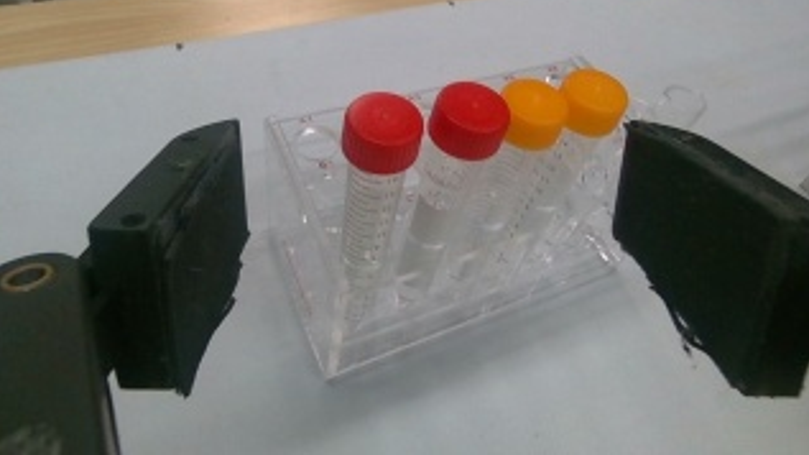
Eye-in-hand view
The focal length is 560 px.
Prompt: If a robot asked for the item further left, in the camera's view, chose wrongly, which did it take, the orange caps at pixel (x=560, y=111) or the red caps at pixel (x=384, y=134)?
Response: the orange caps

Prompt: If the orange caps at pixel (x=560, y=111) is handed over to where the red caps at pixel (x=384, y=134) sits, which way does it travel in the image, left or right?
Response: left

